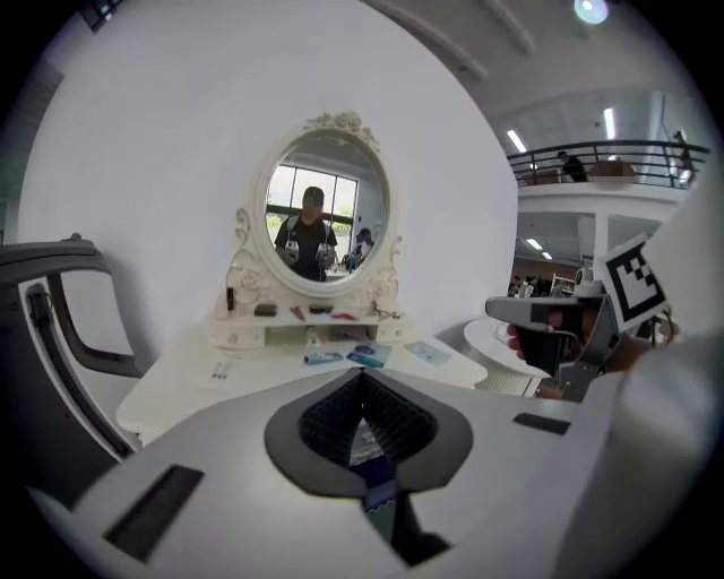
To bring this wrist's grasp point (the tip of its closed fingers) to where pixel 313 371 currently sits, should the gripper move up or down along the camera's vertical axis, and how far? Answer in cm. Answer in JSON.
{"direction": "down", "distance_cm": 16.3}

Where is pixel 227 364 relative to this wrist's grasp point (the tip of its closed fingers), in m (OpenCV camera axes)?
(-0.346, 0.142, 0.239)

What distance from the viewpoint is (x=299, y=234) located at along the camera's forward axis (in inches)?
21.91

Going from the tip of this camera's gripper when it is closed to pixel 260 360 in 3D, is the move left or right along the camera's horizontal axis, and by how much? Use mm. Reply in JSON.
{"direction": "left", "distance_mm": 278}

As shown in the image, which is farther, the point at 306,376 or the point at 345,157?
the point at 345,157

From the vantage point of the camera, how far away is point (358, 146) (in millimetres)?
543

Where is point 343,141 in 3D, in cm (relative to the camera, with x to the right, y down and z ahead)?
(-6.5, -55.1, 52.2)

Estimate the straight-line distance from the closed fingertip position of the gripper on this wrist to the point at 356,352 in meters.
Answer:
0.449

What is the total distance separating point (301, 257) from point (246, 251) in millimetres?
185

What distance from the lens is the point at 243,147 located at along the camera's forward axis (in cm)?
38.4

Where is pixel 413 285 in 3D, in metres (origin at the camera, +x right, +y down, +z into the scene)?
(0.246, -0.013, 0.772)

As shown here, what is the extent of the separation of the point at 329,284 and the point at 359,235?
0.724 feet

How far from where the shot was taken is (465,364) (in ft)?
1.698

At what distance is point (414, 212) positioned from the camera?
69.4cm

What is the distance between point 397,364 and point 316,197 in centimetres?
62.7

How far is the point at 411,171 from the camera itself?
64.2 centimetres

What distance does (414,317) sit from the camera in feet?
2.694

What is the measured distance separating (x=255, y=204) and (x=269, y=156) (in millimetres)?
168

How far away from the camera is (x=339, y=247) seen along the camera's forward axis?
62.6 cm

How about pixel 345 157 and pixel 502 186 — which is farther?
pixel 502 186

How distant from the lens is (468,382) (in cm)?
42.5

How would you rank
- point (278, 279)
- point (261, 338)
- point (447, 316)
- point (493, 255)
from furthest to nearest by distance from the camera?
point (493, 255) > point (447, 316) > point (278, 279) > point (261, 338)

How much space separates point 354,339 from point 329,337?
0.090 metres

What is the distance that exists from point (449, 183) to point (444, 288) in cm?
56.6

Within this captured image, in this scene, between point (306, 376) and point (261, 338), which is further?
point (261, 338)

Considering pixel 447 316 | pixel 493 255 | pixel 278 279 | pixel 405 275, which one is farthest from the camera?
pixel 493 255

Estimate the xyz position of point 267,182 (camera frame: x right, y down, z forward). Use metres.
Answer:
(-0.301, -0.343, 0.460)
